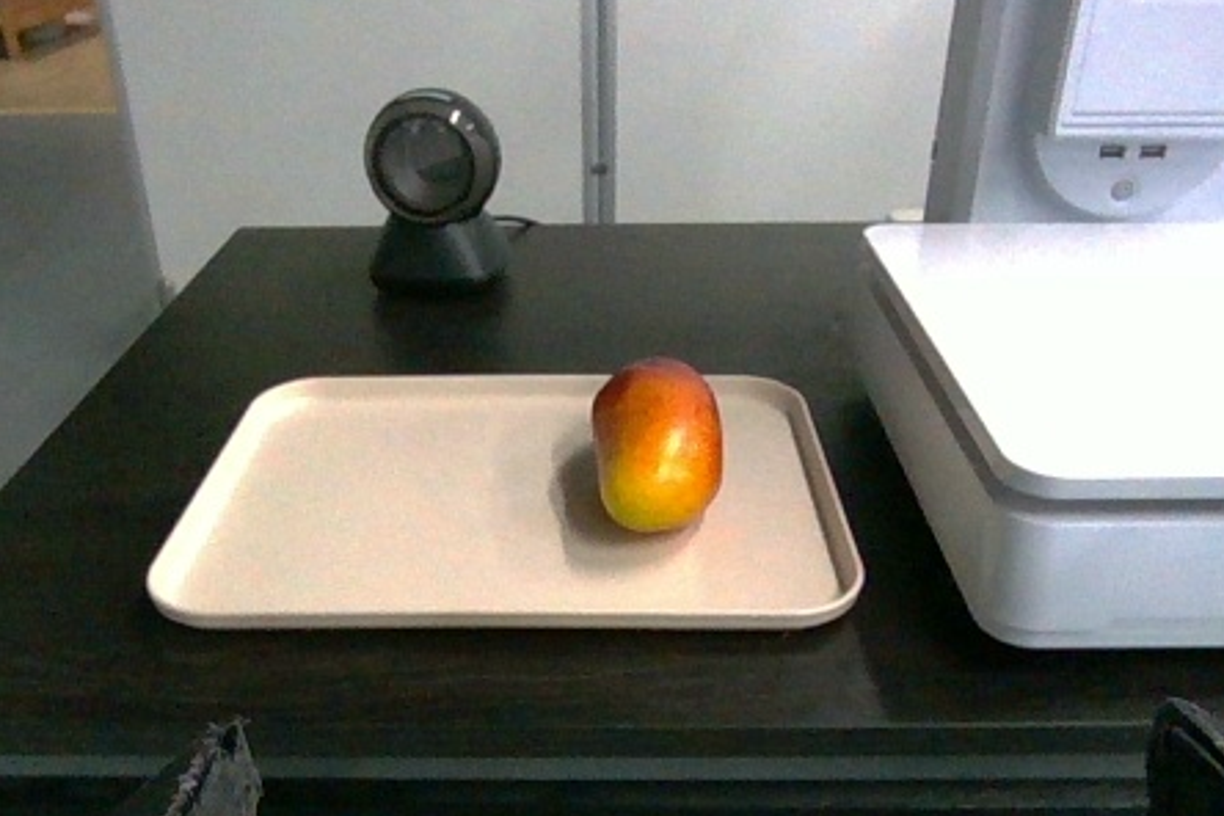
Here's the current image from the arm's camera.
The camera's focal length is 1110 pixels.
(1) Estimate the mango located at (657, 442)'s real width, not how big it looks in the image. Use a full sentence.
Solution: The real-world width of the mango located at (657, 442) is close to 6 cm.
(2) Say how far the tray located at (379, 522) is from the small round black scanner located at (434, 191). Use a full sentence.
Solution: The distance from the tray located at (379, 522) to the small round black scanner located at (434, 191) is 32 cm.
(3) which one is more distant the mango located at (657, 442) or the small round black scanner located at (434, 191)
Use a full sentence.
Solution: In terms of distance to the camera, between the mango located at (657, 442) and the small round black scanner located at (434, 191) the larger belongs to the small round black scanner.
